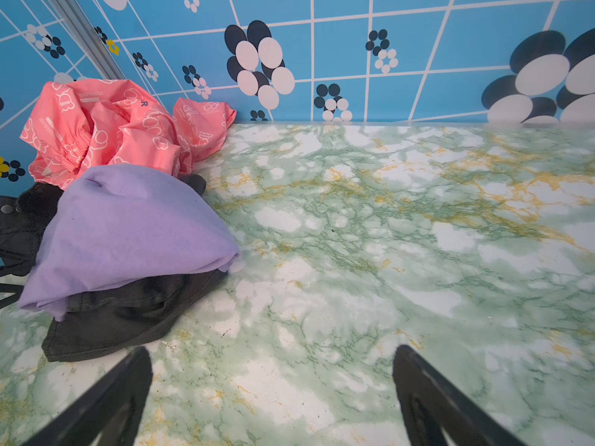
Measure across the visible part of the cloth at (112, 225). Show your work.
True span ≈ 14.6 cm
Edge pixels: (95, 167), (130, 282)
Apparent span = √((130 − 95)² + (282 − 167)²) = 120 px
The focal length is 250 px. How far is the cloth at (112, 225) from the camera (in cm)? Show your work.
Distance = focal length × true span / apparent span = 250 × 14.6 / 120 = 30.4 cm
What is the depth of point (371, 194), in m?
0.393
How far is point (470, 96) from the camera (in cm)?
43.0
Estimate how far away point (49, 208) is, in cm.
49.4
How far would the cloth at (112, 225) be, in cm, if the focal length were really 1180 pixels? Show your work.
Distance = focal length × true span / apparent span = 1180 × 14.6 / 120 = 143.6 cm
